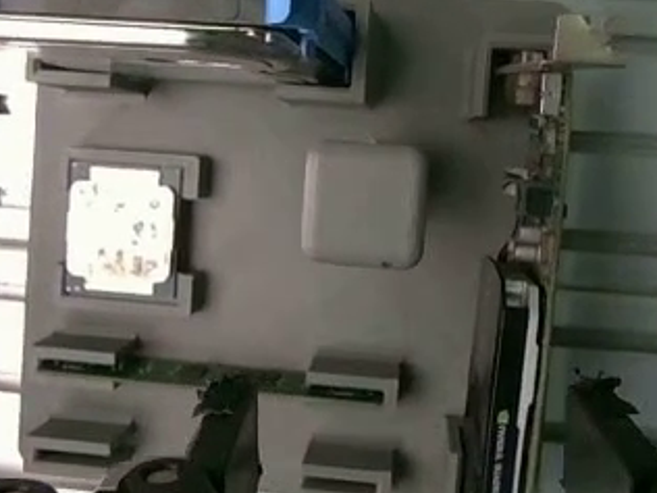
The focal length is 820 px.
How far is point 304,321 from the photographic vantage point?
339 millimetres

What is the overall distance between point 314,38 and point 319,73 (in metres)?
0.078

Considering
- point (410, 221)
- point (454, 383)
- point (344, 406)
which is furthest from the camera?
point (454, 383)

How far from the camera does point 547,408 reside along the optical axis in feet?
1.110

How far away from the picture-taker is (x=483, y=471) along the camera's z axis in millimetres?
268

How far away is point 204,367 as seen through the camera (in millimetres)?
341

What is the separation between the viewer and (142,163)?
32.5 centimetres

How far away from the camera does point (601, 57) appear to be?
0.653 ft

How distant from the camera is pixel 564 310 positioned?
1.089 feet

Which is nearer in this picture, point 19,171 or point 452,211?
point 452,211

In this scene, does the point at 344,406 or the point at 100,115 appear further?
the point at 100,115

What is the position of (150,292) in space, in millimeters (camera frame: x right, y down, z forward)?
(-70, 17, 332)

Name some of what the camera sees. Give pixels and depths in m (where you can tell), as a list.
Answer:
- gpu [504,410]: 0.258 m
- grey parts holder [398,75]: 0.322 m
- memory stick [211,377]
- silver bracket [581,40]: 0.198 m
- processor chip [119,227]: 0.328 m

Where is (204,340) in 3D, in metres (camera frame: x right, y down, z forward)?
(-0.050, 0.038, 0.345)

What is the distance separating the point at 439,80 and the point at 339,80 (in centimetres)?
5.0

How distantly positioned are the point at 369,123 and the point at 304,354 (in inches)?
3.83

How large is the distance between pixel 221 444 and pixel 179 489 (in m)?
0.021

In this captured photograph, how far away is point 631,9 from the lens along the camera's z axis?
0.312m
